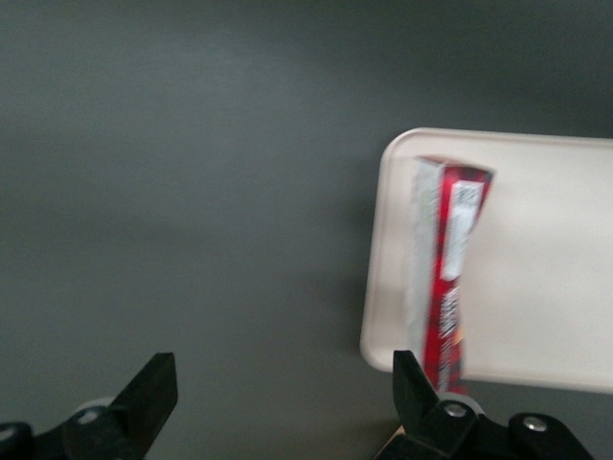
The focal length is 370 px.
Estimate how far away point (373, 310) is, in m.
0.412
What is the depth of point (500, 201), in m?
0.372
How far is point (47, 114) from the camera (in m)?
0.386
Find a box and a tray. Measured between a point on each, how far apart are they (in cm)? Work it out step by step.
Box: pixel (443, 274), depth ≈ 28.5 cm
Tray: pixel (535, 239), depth ≈ 37.9 cm
Gap across the image ≈ 13.1 cm
Depth gap = 37.9 - 28.5 = 9.4 cm
Total distance = √(gap across the image² + depth gap²) = √(13.1² + 9.4²) = 16.1 cm
